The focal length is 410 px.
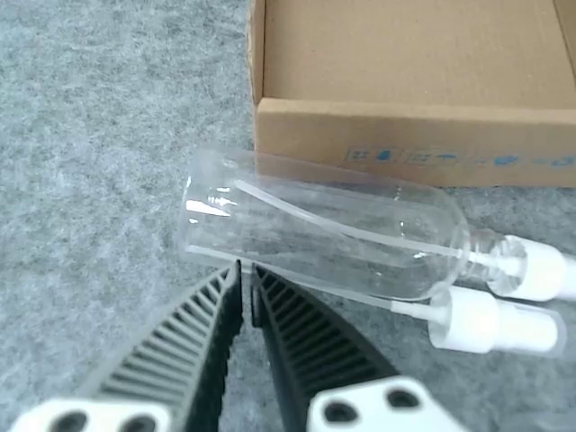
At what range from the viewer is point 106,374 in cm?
8.4

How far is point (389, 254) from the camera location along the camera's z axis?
14.9 cm

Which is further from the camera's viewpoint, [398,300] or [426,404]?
[398,300]

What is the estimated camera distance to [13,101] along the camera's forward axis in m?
0.181

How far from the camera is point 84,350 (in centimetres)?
14.6

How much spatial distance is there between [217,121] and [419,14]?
4.55 inches

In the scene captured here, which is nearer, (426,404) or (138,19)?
(426,404)

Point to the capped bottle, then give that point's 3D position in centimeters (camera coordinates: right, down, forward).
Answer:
[315,234], at (1.0, 0.6, 15.1)

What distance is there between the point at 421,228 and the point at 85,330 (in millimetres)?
128

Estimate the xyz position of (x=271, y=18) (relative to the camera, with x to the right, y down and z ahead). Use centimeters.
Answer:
(-0.8, -9.8, 20.0)

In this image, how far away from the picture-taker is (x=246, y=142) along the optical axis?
6.96 inches

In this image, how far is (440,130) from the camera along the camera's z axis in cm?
12.9

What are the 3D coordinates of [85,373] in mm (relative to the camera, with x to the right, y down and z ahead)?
(-71, 54, 143)

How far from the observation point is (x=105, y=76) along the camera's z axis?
0.613 feet

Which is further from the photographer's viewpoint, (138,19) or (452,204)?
(138,19)

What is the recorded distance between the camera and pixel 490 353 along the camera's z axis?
6.04 inches

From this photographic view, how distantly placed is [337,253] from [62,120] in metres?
0.132
